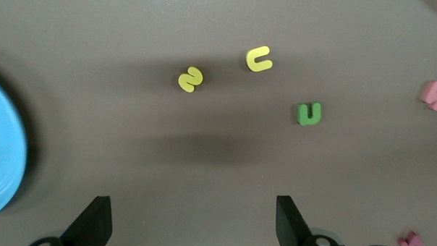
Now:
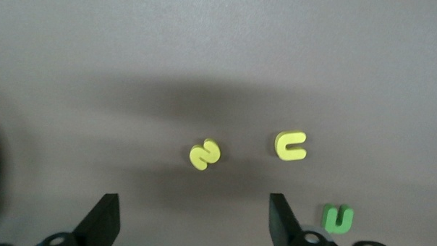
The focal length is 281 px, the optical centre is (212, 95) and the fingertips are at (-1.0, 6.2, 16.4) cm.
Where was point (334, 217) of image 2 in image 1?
[306, 112]
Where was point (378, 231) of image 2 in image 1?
[345, 118]
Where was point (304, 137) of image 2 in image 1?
[268, 49]
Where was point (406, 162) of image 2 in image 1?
[357, 56]
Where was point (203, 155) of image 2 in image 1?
[189, 79]
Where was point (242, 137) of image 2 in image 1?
[218, 60]
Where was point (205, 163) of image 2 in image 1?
[192, 85]
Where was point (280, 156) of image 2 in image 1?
[251, 69]
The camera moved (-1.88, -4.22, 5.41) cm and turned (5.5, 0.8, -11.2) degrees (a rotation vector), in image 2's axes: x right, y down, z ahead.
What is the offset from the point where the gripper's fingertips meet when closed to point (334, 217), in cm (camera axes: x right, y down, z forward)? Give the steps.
Same point in image 1: (306, 112)
Lens distortion: small
Corrected for the turn = (306, 112) rotated by (-5.5, -0.8, 11.2) degrees = (295, 157)
Parallax in y = 157 - 217 = -60 px
Pixels from centre = 157 - 95 = 62 px
Depth = (focal length × move down - pixels from centre × move ahead) / parallax = (281 × (-4.22) - 62 × 5.41) / (-60) = (-1185.82 - 335.42) / (-60) = -1521.24 / (-60) = 25.4 cm
Right of the camera ≈ 11.1 cm
Down from the camera ≈ 11.1 cm
Offset = (right, down, depth) - fingertips = (11.1, 11.1, 25.4) - (-1.0, 6.2, 16.4) = (12.1, 4.9, 9.0) cm
Would closing now pinch that exact spot? no
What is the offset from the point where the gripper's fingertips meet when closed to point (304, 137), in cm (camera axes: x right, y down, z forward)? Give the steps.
Same point in image 1: (268, 49)
Lens distortion: small
Corrected for the turn = (268, 49) rotated by (-5.5, -0.8, 11.2) degrees = (269, 87)
Parallax in y = 87 - 137 = -50 px
Pixels from centre = 87 - 95 = -8 px
Depth = (focal length × move down - pixels from centre × move ahead) / parallax = (281 × (-4.22) - (-8) × 5.41) / (-50) = (-1185.82 - (-43.28)) / (-50) = -1142.54 / (-50) = 22.9 cm
Right of the camera = (x - centre x) × depth / focal length = (304 - 212) × 22.9 / 281 = 7.5 cm
Down from the camera = (y - centre y) × depth / focal length = (137 - 95) × 22.9 / 281 = 3.4 cm
Offset = (right, down, depth) - fingertips = (7.5, 3.4, 22.9) - (-1.0, 6.2, 16.4) = (8.5, -2.8, 6.5) cm
Would closing now pinch that exact spot? no
